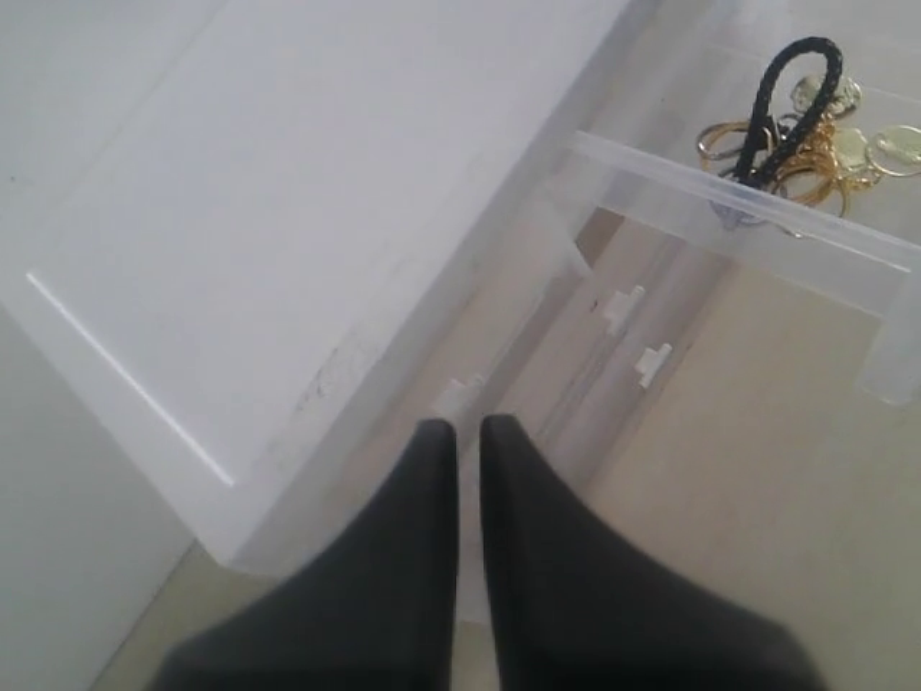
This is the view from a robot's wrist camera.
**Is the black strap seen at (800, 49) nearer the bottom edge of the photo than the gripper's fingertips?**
no

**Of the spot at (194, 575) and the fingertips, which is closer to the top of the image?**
the fingertips

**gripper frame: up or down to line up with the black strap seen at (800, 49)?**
up

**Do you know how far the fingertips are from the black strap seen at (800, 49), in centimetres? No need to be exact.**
28 centimetres

